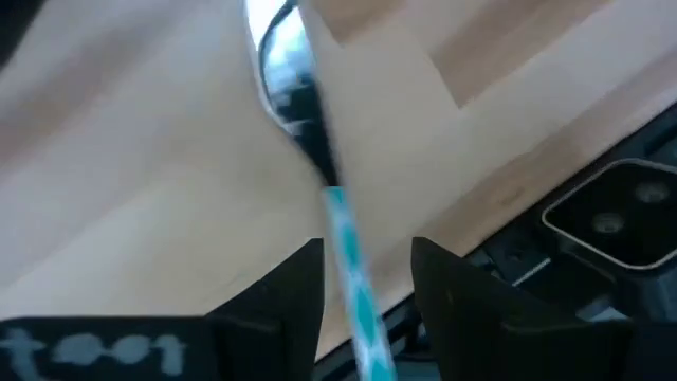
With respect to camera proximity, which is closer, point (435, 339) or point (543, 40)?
point (435, 339)

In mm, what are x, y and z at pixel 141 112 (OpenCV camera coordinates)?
(-69, -28, 117)

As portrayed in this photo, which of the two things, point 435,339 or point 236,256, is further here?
point 236,256

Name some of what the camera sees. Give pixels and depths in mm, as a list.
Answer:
- teal-handled metal knife (347, 239): 125 mm

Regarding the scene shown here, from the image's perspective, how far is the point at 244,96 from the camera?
12.0 centimetres

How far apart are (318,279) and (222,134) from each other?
0.066m

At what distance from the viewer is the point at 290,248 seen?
13.5 centimetres

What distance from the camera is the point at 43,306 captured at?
126 mm

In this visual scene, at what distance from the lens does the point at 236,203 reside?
0.419ft

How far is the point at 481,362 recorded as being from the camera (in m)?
0.067

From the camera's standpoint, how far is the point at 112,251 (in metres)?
0.125

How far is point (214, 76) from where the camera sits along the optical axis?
117 mm

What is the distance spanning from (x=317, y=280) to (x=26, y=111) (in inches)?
4.42

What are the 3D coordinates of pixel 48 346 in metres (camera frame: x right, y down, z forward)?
(-0.030, 0.016, 0.035)

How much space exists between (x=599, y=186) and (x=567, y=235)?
0.087 ft

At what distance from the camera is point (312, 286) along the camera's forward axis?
0.079 metres

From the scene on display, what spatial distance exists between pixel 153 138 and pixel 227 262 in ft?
0.173

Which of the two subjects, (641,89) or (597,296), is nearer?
(597,296)
